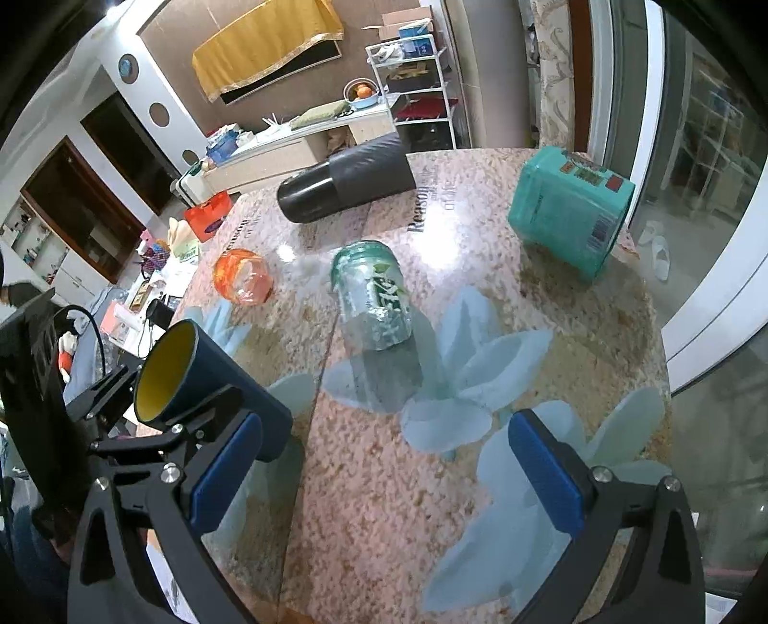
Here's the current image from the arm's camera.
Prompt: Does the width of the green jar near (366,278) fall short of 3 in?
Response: yes

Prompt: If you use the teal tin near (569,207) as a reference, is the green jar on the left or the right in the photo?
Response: left

